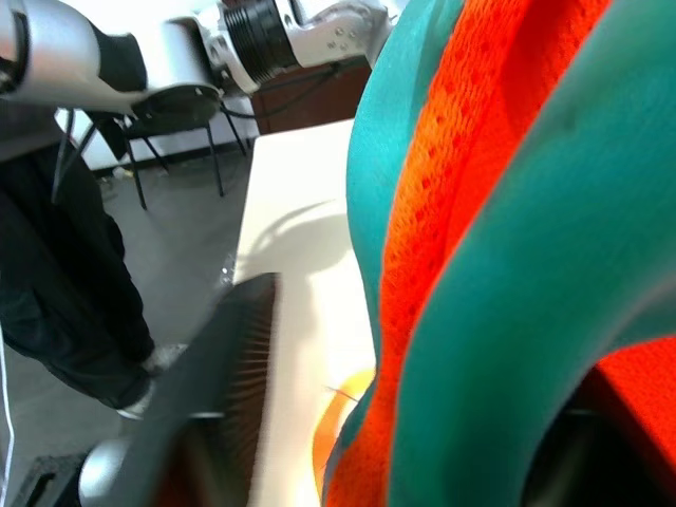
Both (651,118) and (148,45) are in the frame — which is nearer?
(651,118)

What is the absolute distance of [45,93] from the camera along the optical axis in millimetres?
256

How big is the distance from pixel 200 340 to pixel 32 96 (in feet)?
0.870

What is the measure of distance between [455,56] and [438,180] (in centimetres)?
1.7

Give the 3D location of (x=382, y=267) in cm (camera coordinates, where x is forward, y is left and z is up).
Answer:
(6.7, -0.8, -0.2)

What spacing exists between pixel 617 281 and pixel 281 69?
1.030 feet

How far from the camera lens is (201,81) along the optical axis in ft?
1.002

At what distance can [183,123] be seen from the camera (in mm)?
334

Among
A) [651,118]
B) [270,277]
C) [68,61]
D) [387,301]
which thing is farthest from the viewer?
[68,61]

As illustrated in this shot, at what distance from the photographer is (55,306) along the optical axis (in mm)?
840

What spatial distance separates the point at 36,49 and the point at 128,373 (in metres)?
0.956

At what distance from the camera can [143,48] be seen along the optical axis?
287mm

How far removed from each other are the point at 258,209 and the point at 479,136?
1.372 ft

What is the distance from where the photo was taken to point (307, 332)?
301 millimetres

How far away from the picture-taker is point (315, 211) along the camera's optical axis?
1.457 ft

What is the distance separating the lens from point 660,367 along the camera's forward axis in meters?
0.081

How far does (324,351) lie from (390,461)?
21.8cm

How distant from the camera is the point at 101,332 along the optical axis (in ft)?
3.045

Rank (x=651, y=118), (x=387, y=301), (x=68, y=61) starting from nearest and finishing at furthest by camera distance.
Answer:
(x=651, y=118) → (x=387, y=301) → (x=68, y=61)

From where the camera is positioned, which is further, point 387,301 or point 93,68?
point 93,68

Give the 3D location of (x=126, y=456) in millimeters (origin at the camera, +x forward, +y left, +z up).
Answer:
(59, 29, -29)

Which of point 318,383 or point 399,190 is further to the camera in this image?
point 318,383

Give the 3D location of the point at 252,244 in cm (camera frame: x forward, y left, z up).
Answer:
(41.1, 7.8, 0.9)
